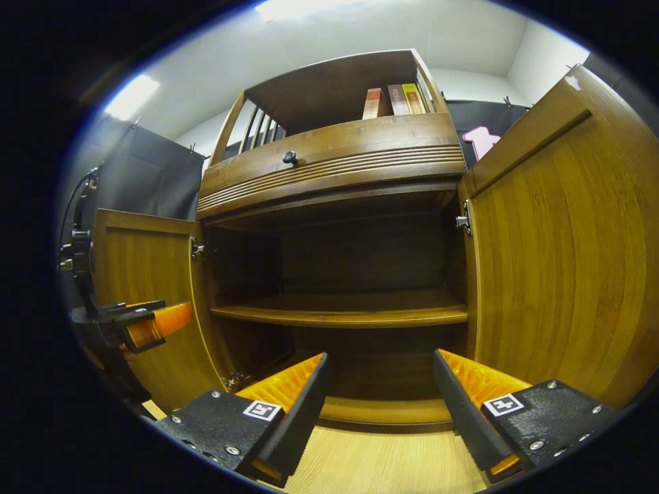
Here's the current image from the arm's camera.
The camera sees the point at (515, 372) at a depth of 0.124 m.
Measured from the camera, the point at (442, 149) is 0.297 m away.
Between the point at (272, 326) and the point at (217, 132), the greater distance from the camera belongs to the point at (217, 132).
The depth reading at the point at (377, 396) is 0.470 m.
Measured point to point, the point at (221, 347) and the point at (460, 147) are 0.743 m apart.
